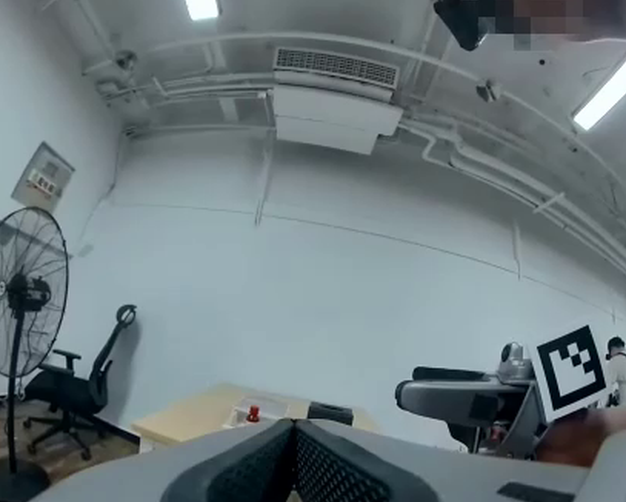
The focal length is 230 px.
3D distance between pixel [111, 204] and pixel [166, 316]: 1.45 m.
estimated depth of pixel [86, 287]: 1.59 m.
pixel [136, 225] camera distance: 1.87 m.
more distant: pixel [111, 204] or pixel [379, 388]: Pixel [111, 204].
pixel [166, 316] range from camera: 1.57 m.
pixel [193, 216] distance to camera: 1.93 m.
